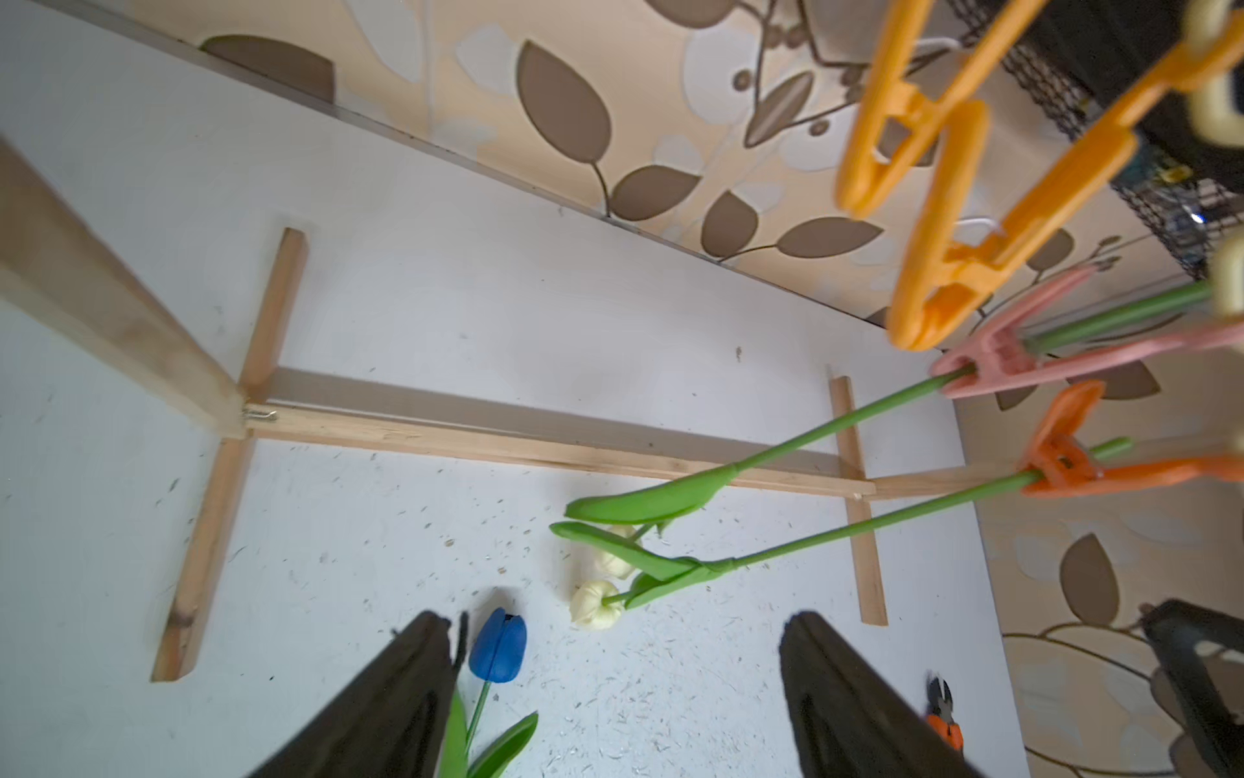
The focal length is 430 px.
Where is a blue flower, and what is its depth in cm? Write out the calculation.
Location: (499, 646)
Opposite edges: (477, 637), (523, 657)
Apparent size = √((523 − 477)² + (657 − 637)²) = 50 px
Real size ≈ 3.5 cm
Depth = focal length × real size / apparent size = 430 × 3.5 / 50 = 30.1 cm
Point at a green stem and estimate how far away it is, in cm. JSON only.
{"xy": [481, 701], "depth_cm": 30.4}
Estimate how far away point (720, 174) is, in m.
0.448
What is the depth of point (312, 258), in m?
0.341
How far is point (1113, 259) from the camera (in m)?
0.528
